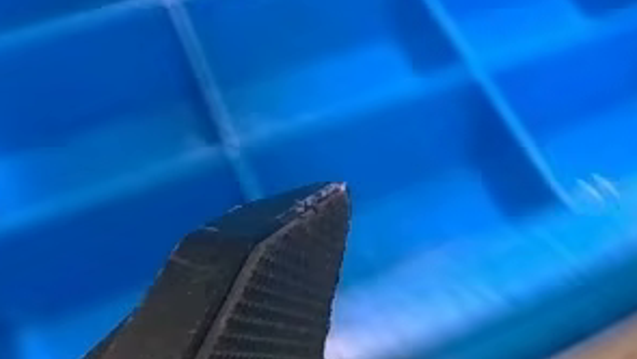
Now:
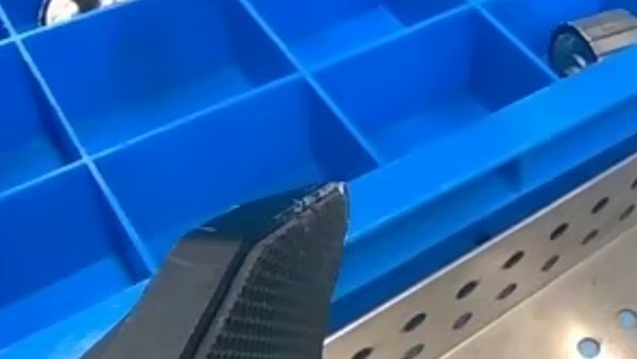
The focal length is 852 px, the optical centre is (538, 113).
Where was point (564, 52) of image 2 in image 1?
out of view
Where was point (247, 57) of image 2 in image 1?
[413, 41]
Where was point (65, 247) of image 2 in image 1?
hidden
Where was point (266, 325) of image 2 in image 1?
on the gripper
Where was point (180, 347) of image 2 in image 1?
on the gripper
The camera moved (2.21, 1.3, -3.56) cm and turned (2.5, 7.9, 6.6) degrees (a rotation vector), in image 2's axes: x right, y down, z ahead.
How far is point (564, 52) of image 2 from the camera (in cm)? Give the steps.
In image 1: out of view, so can't triangulate
Estimated depth ≈ 29.4 cm
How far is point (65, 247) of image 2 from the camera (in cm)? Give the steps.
In image 1: hidden, so can't triangulate
Estimated depth ≈ 21.7 cm
